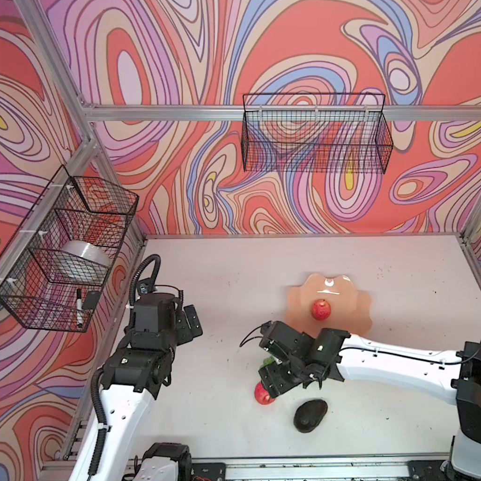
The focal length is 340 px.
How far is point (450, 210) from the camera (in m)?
1.220
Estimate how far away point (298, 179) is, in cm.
111.3
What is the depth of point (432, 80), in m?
0.893
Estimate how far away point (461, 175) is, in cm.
111.3
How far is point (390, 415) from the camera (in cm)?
84.0
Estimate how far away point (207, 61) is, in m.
0.851
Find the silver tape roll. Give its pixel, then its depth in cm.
(84, 254), 75.1 cm
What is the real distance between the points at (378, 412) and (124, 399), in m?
0.613
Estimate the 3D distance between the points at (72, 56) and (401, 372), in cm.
99.7
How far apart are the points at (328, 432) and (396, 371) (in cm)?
40.5
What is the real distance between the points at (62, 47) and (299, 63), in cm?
55.9
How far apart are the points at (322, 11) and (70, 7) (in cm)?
55.5
